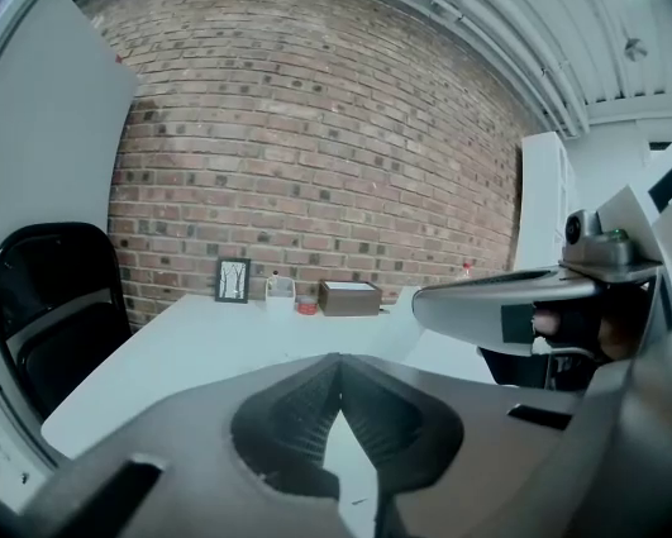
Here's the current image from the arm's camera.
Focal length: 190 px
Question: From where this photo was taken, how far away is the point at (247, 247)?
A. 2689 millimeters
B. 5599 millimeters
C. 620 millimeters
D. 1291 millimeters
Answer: C. 620 millimeters

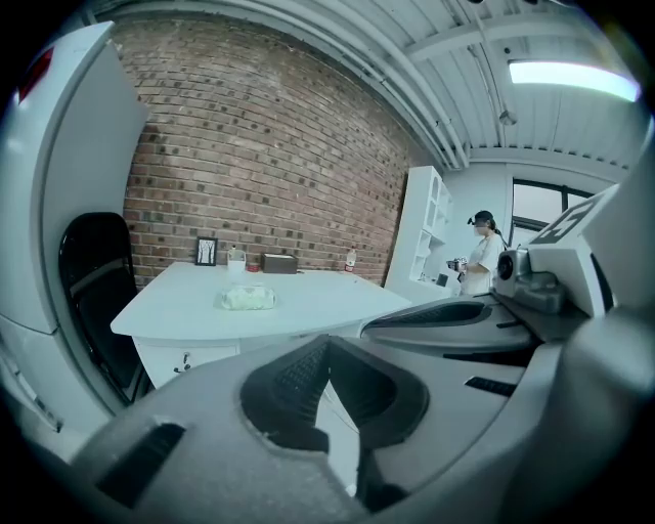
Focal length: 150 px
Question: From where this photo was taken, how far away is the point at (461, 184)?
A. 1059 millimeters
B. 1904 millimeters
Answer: B. 1904 millimeters

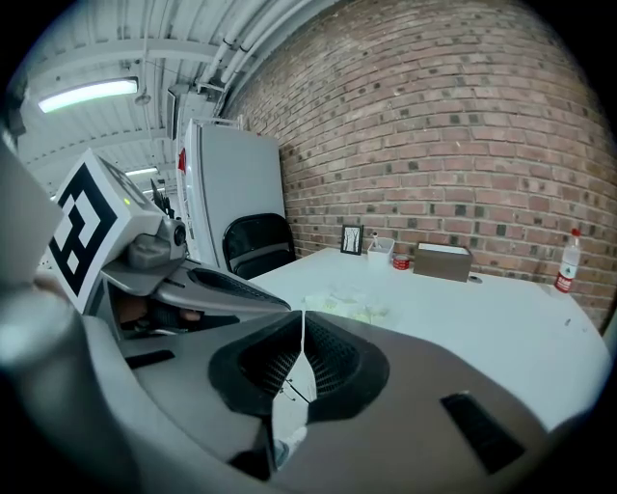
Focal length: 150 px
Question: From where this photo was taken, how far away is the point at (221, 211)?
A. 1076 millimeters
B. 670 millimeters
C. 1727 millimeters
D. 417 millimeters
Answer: B. 670 millimeters

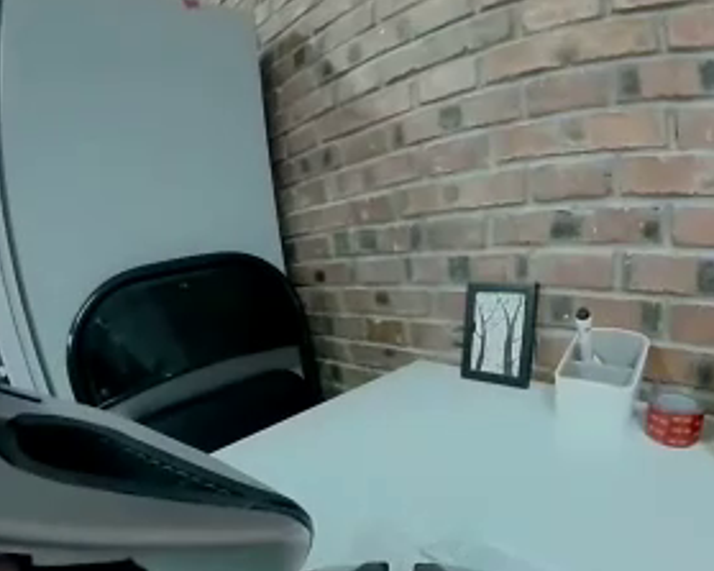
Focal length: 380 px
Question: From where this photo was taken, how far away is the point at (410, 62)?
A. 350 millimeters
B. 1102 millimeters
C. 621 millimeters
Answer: C. 621 millimeters

